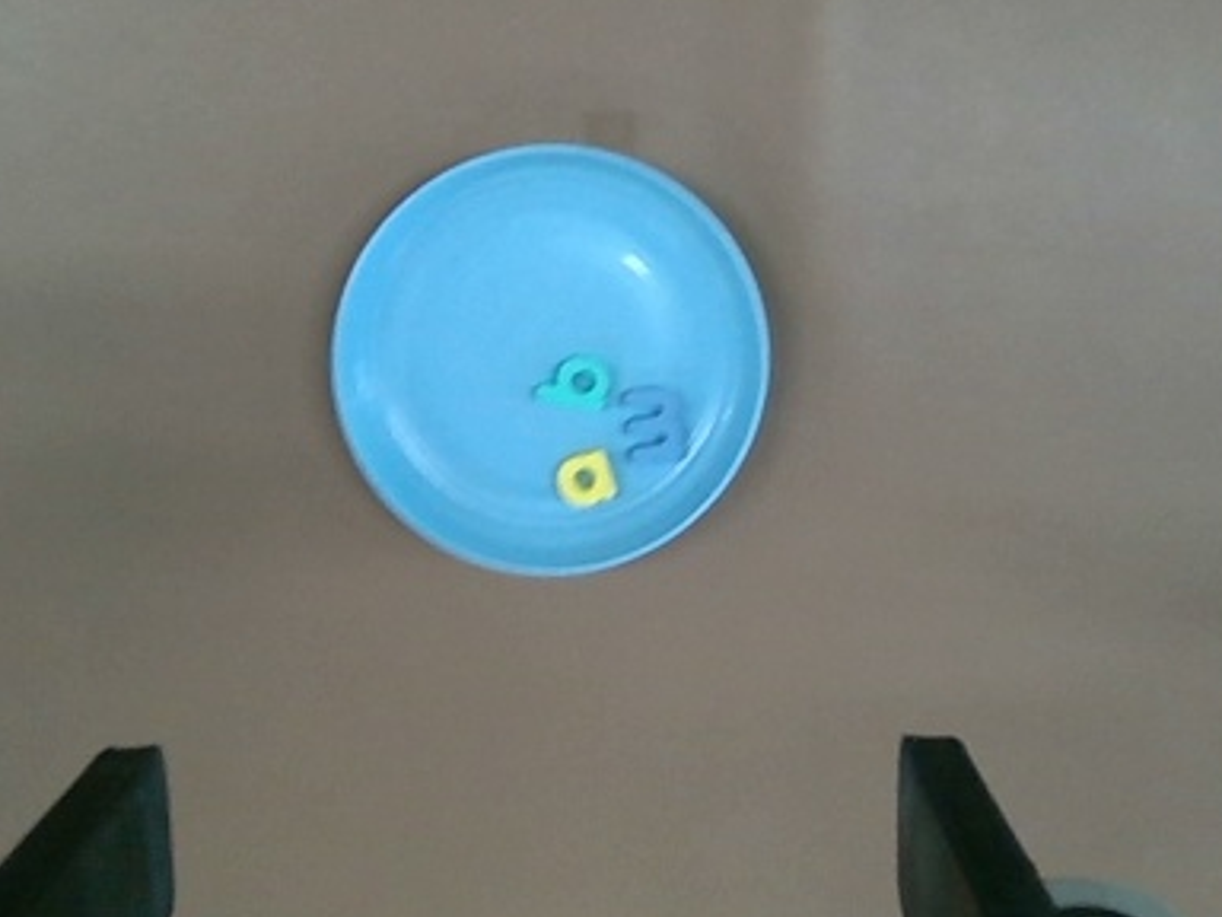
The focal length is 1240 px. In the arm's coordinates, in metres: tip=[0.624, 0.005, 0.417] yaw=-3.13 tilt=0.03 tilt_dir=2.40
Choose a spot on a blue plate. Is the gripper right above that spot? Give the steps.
Blue plate: pixel (555, 332)
Spot straight below the gripper: (575, 331)
Gap right in the image ~ -0.009 m
Gap up in the image ~ -0.001 m
Image right, in the arm's axes = (cos(yaw), sin(yaw)) = (cos(-3.13), sin(-3.13)) = (-1.000, -0.012)
Image up, in the arm's axes = (-sin(yaw), cos(yaw)) = (0.012, -1.000)
Move = gap right * image right + gap up * image up = -0.009 * (-1.000, -0.012) + (-0.001) * (0.012, -1.000) = (0.009, 0.001) m
Goal = tip + move = (0.624, 0.005) + (0.009, 0.001) = (0.633, 0.006) m
Distance to move = sqrt(0.009**2 + 0.001**2) = 0.009 m
Lined up (within 0.02 m)? 0.009 < 0.02, so yes
